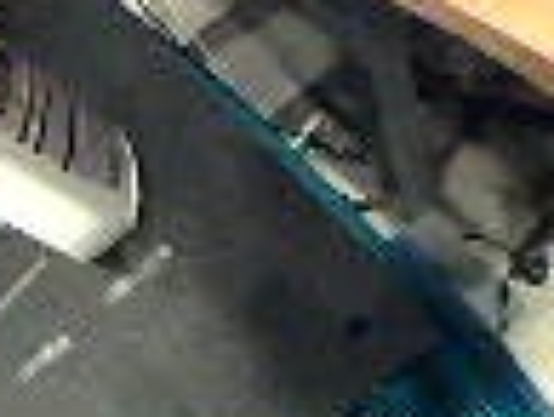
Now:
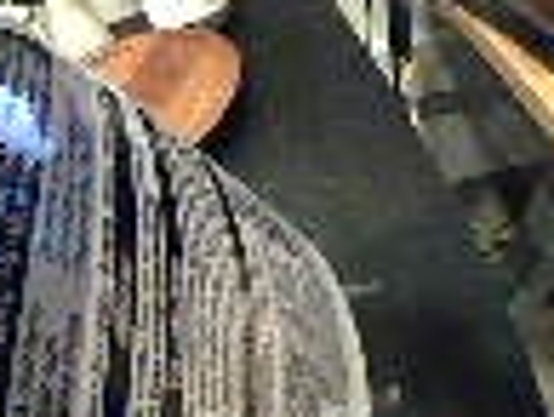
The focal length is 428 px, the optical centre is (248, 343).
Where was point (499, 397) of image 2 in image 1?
[200, 139]
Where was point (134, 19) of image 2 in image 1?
out of view
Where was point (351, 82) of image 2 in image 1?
[72, 13]
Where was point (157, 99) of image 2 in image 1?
out of view
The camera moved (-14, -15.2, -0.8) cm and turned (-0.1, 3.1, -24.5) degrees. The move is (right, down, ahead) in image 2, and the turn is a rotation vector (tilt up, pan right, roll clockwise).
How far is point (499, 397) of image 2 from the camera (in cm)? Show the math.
Match in image 1: (200, 139)
Lens distortion: too large to triangulate
Depth by eye ≈ 23.6 cm
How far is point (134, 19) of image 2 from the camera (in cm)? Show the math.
Match in image 1: out of view, so can't triangulate
Depth by eye ≈ 52.2 cm
